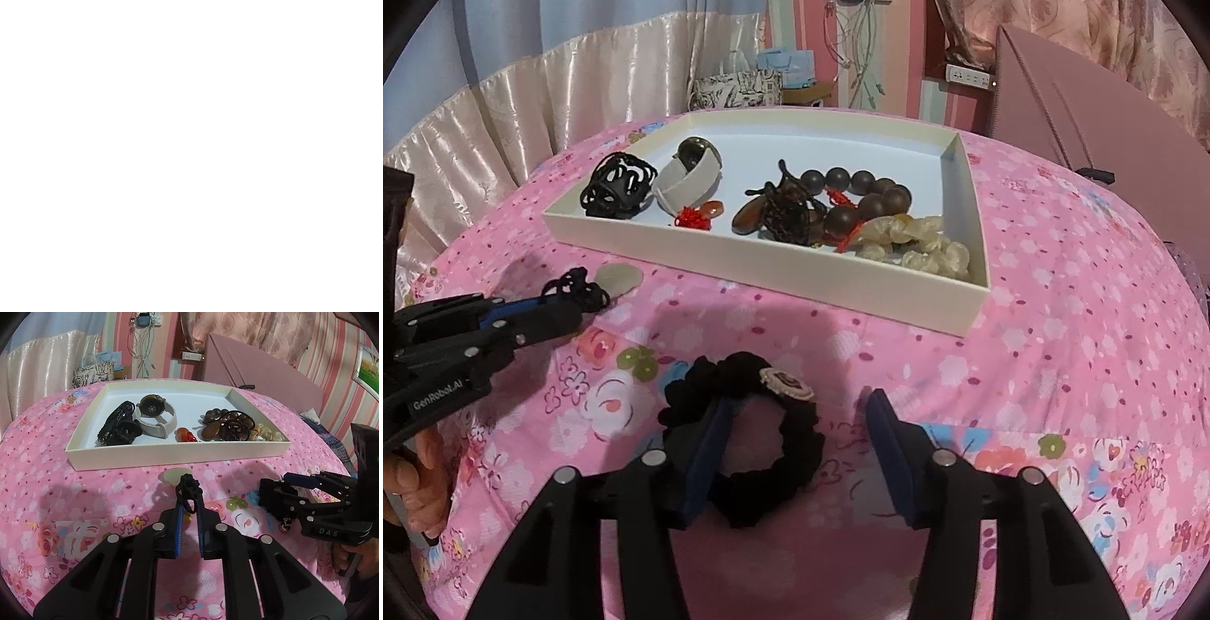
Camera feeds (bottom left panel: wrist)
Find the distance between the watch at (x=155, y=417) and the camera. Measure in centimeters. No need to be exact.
Around 24 cm.
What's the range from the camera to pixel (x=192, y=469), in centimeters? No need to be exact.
17 cm from the camera.
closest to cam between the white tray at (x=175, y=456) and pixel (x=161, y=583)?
It looks like pixel (x=161, y=583) is nearer.
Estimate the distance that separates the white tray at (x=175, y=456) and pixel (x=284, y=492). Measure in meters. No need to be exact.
They're about 0.13 m apart.
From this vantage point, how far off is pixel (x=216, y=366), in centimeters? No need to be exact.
Looks like 90 cm.
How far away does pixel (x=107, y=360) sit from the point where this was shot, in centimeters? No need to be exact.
It's roughly 69 cm from the lens.
